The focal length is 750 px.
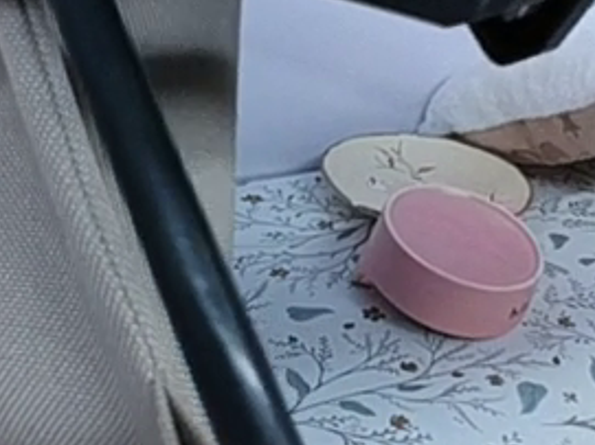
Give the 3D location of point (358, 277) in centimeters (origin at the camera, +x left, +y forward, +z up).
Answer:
(-4.5, 55.2, -4.1)

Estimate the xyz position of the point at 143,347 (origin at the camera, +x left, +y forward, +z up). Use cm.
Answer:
(1.7, 8.4, -1.4)

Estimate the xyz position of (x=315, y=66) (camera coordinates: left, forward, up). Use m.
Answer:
(-0.018, 0.720, 0.151)

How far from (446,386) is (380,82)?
0.401m

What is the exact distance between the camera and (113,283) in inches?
3.42

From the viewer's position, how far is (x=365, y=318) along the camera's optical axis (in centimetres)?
50.7

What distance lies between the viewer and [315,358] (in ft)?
1.520

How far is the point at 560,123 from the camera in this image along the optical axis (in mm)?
624

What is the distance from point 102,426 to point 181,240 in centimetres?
4.3

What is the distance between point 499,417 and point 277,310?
167mm

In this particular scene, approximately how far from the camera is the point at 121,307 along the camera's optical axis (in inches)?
3.37

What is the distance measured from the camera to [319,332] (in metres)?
0.490

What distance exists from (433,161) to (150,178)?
0.689 m

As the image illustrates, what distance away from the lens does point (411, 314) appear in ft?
1.613

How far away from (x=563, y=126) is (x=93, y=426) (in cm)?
59.8

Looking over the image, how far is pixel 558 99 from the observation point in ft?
1.996

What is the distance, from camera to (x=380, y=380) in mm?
449

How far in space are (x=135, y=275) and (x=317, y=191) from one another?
0.599 meters
